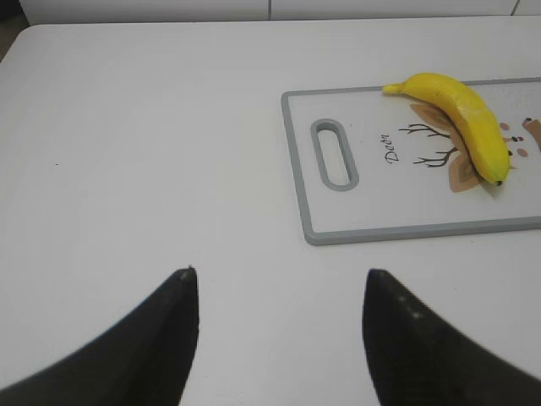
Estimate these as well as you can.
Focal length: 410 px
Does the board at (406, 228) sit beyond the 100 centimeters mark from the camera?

no

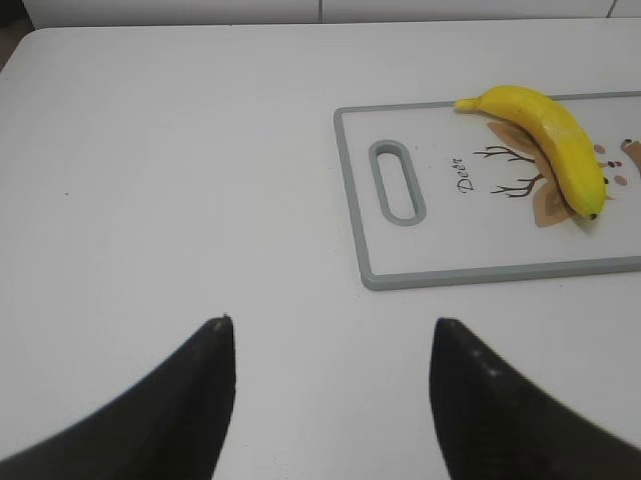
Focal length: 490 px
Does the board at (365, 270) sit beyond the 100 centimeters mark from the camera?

no

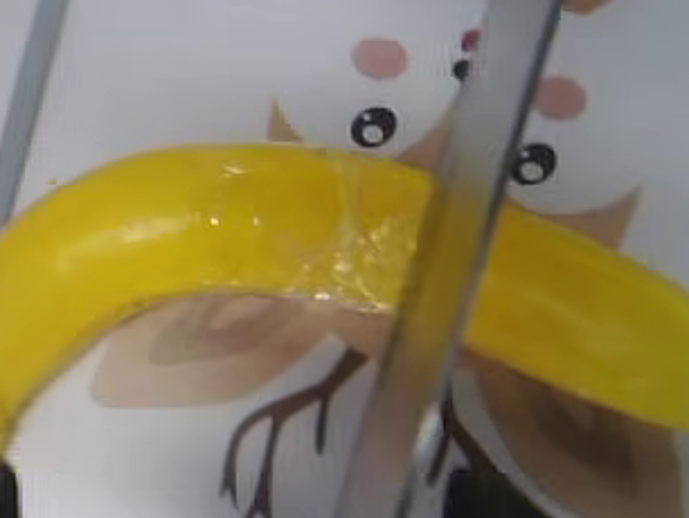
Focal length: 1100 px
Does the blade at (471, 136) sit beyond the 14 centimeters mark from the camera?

yes

